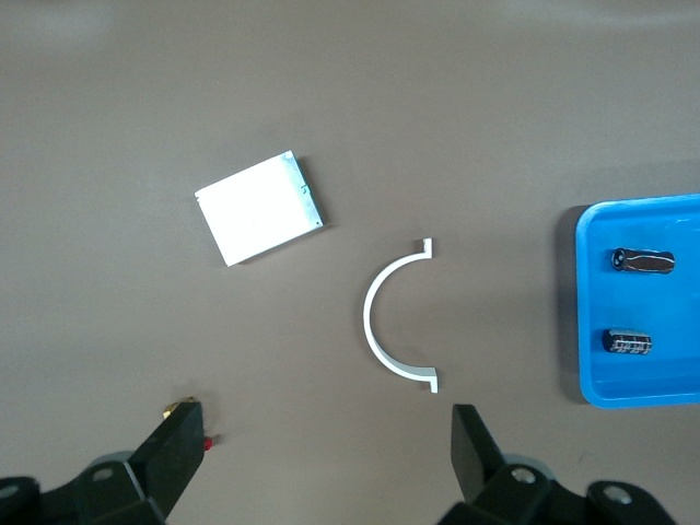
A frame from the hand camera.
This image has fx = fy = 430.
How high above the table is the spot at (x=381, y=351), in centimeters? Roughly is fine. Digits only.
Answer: 2
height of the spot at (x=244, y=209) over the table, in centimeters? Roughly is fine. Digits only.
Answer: 4
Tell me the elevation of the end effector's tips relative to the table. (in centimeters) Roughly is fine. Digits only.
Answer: 40
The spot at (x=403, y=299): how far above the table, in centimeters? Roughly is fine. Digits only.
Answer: 0
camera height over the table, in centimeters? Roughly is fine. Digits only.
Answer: 55
